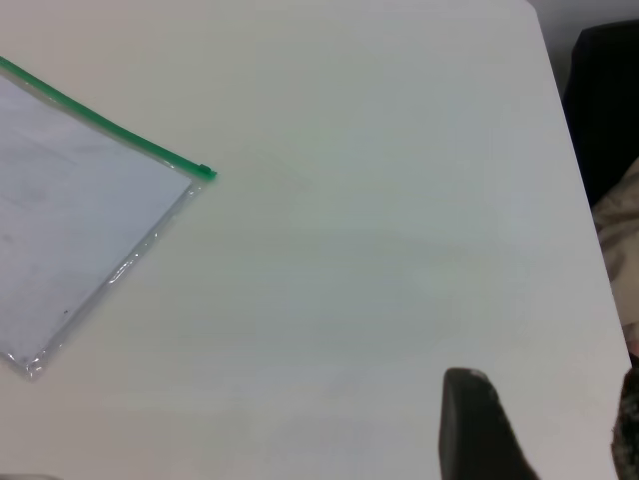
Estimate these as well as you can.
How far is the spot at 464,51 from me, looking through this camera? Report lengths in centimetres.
68.8
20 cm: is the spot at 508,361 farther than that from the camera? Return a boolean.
true
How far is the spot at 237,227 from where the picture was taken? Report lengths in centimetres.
55.0
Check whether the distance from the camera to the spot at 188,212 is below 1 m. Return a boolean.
true
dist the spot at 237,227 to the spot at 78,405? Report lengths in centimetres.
19.5
